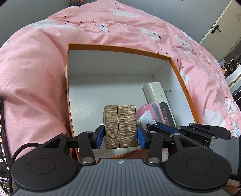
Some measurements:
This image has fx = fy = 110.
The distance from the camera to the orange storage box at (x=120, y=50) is 25.0 cm.
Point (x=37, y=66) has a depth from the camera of 16.3 cm.
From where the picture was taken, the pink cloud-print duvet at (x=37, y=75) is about 15.8 cm away.
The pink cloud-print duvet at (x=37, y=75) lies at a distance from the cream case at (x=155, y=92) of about 31.9 cm.
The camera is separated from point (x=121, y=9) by 75.2 cm.
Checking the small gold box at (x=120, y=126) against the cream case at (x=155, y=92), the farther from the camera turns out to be the cream case.
